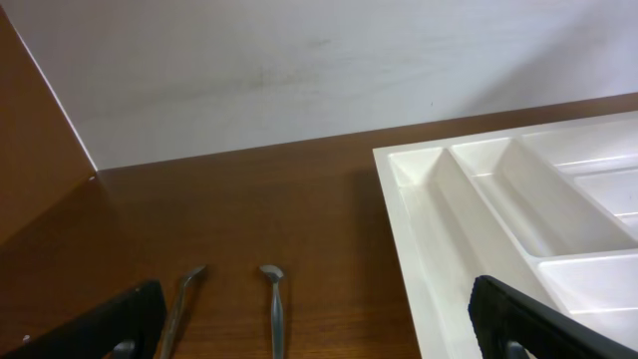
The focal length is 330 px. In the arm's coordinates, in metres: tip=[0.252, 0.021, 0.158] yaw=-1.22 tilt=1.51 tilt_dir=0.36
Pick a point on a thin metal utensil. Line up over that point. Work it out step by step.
Thin metal utensil: pixel (177, 307)
Spot straight below the gripper: below the picture
Offset right in the picture ~ -0.169 m
Offset up in the picture ~ 0.145 m
Picture right, in the arm's axes = (cos(yaw), sin(yaw)) = (cos(-1.22), sin(-1.22)) = (0.344, -0.939)
Picture up, in the arm's axes = (-sin(yaw), cos(yaw)) = (0.939, 0.344)
Move = offset right * picture right + offset up * picture up = -0.169 * (0.344, -0.939) + 0.145 * (0.939, 0.344) = (0.078, 0.209) m
New position = tip + move = (0.252, 0.021) + (0.078, 0.209) = (0.330, 0.230) m
Distance to move = sqrt(0.078**2 + 0.209**2) = 0.223 m
Already lined up (within 0.02 m)? 0.223 >= 0.02, so no
